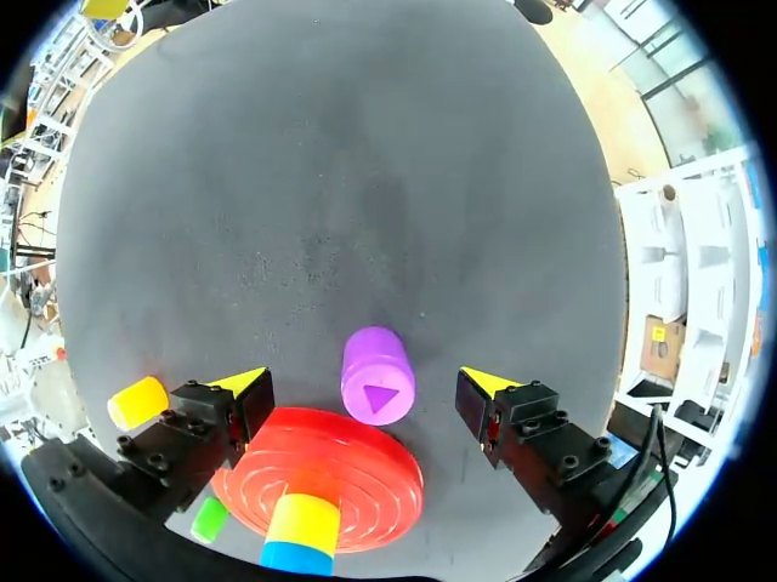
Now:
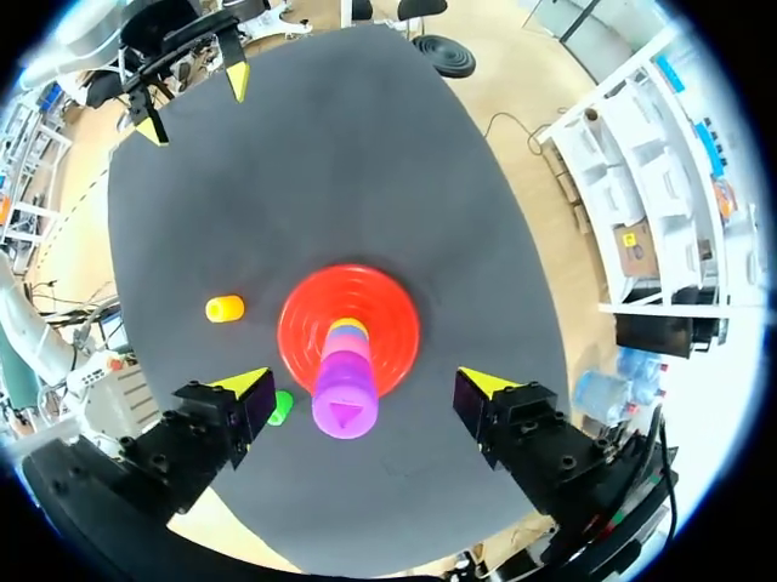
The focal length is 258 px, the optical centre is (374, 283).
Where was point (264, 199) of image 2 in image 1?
[205, 230]
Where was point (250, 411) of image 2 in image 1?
on the gripper
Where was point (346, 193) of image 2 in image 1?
[365, 269]
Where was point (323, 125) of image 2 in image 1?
[359, 98]
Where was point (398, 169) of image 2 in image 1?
[489, 242]
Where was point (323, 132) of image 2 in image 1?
[354, 113]
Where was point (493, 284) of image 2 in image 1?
hidden
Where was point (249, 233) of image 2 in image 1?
[175, 289]
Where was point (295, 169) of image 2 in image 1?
[275, 180]
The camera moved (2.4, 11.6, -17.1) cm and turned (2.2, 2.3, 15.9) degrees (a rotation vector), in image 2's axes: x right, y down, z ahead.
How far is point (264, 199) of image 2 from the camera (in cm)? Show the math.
In image 1: (205, 230)
Lens distortion: too large to triangulate
Depth ≈ 31.1 cm
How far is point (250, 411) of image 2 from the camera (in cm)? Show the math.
In image 1: it moves with the camera, so can't triangulate
Depth ≈ 7.9 cm
